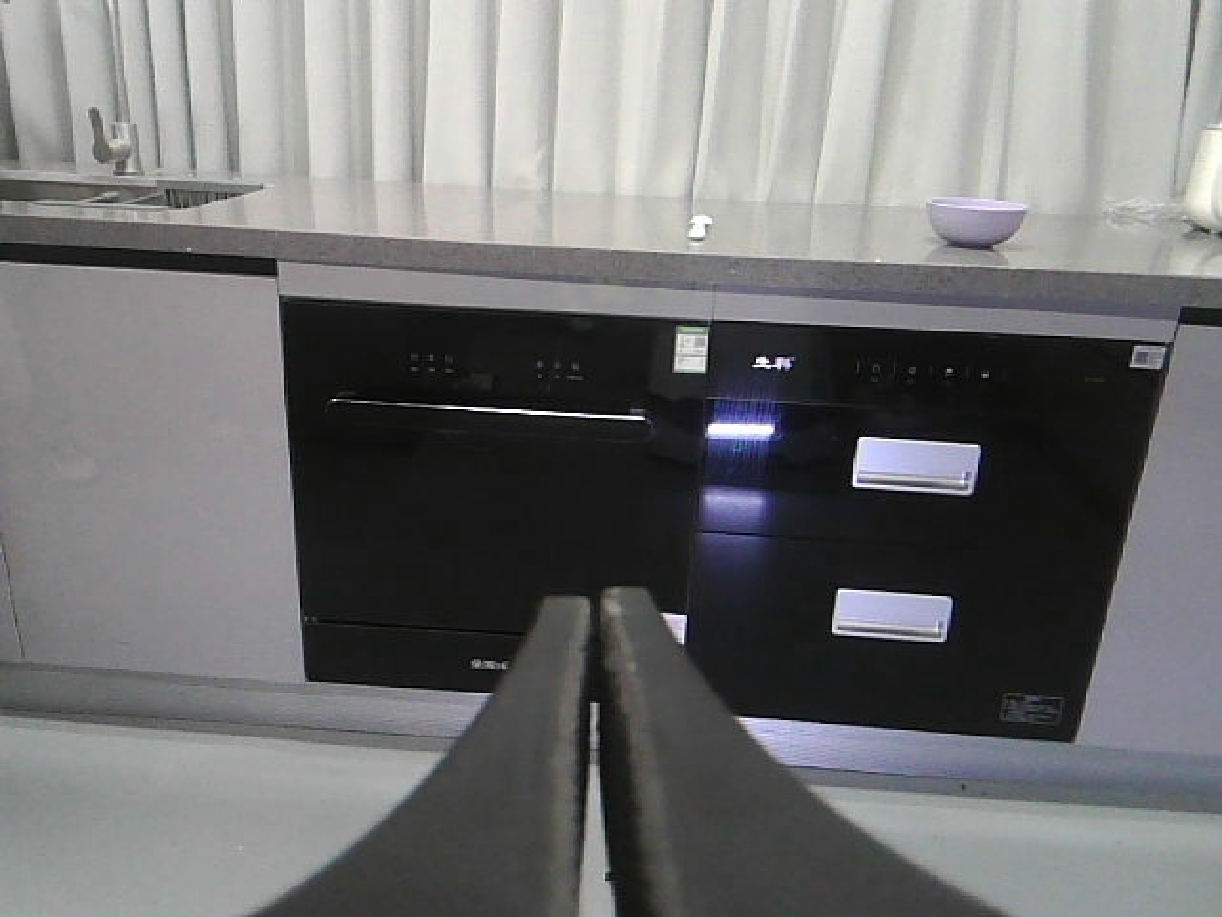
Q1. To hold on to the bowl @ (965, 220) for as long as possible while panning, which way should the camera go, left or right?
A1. right

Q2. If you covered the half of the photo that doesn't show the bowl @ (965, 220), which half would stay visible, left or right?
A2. right

